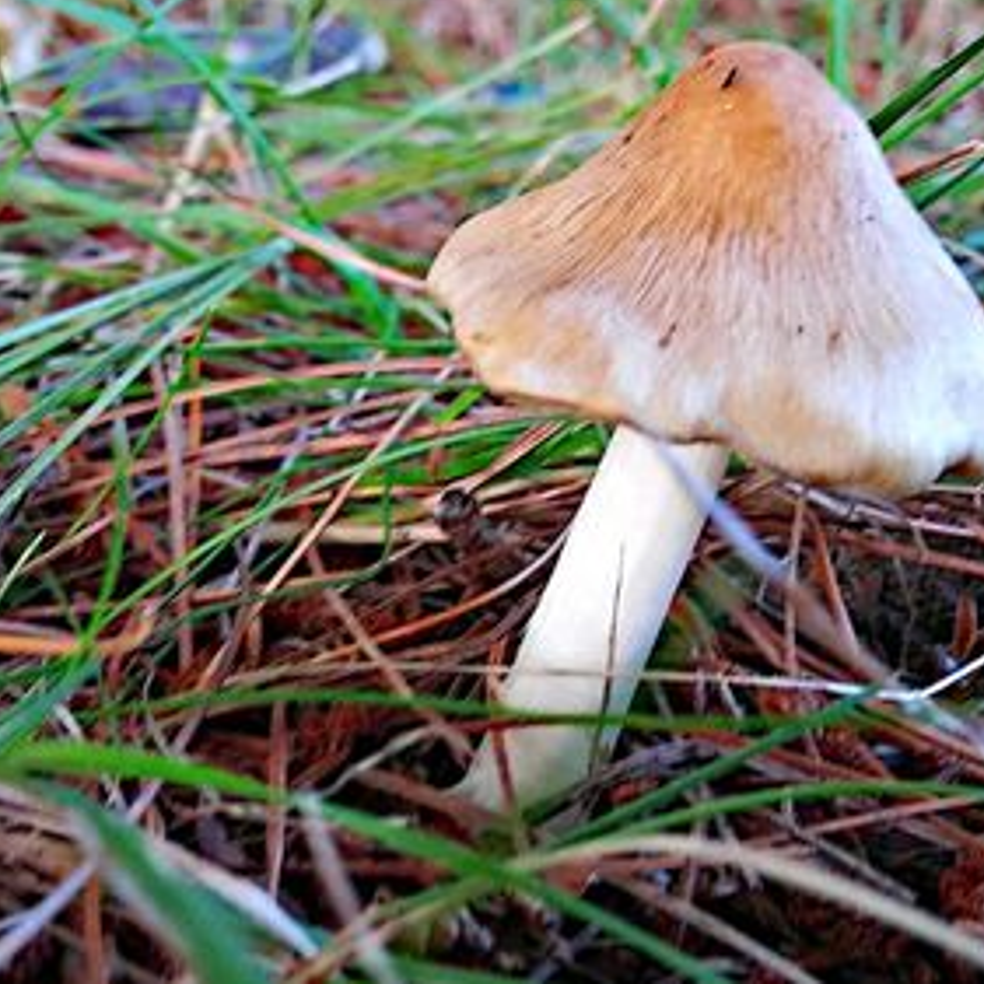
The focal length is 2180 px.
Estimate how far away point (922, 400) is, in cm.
17.4
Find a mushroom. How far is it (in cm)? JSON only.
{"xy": [709, 358], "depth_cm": 17.1}
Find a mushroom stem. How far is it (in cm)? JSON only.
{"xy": [597, 614], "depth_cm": 19.5}
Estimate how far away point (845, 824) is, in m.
0.193
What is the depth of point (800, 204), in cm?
18.0
